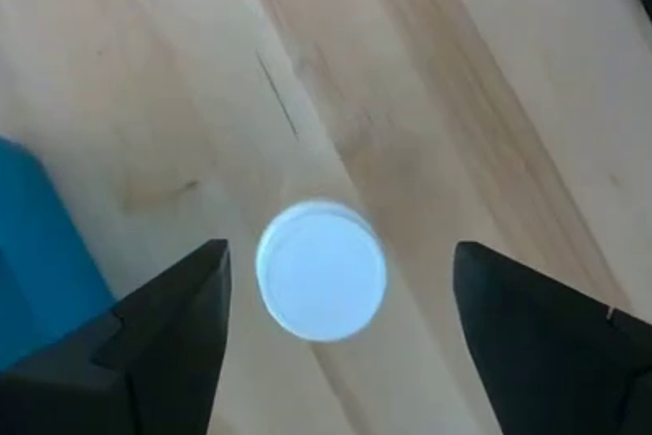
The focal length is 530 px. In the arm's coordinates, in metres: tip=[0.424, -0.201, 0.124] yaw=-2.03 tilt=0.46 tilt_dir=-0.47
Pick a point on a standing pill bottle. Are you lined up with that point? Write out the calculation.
Standing pill bottle: at (322, 270)
Spot straight below the gripper: (333, 256)
Gap right in the picture ≈ -0.004 m
Gap up in the picture ≈ -0.004 m
Picture right, in the arm's axes = (cos(yaw), sin(yaw)) = (cos(-2.03), sin(-2.03)) = (-0.443, -0.896)
Picture up, in the arm's axes = (-sin(yaw), cos(yaw)) = (0.896, -0.443)
Move = gap right * picture right + gap up * picture up = -0.004 * (-0.443, -0.896) + (-0.004) * (0.896, -0.443) = (-0.002, 0.005) m
Goal = tip + move = (0.424, -0.201) + (-0.002, 0.005) = (0.422, -0.196) m
Distance to move = sqrt((-0.002)^2 + 0.005^2) = 0.005 m
Lined up (within 0.02 m)? 0.005 < 0.02, so yes
